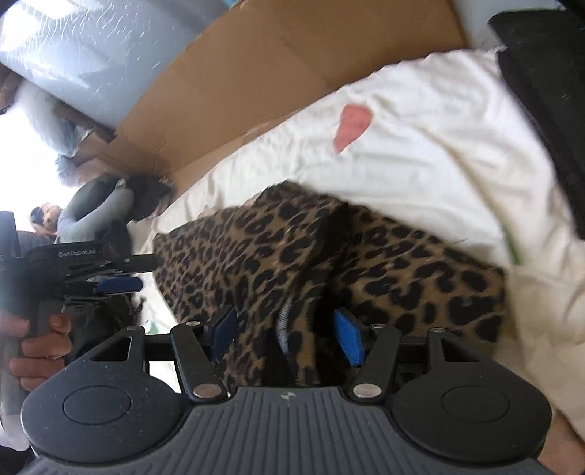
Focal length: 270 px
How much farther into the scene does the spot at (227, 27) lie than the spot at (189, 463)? About 0.248 m.
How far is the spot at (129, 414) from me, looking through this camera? About 0.044 m.
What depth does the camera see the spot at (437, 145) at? About 0.220 m.
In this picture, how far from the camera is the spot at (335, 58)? About 0.309 m.
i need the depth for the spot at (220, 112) About 0.464 m.
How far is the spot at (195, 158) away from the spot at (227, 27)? About 0.379 m.
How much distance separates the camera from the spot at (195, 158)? About 0.623 m.
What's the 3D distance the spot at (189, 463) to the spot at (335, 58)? About 0.415 m.
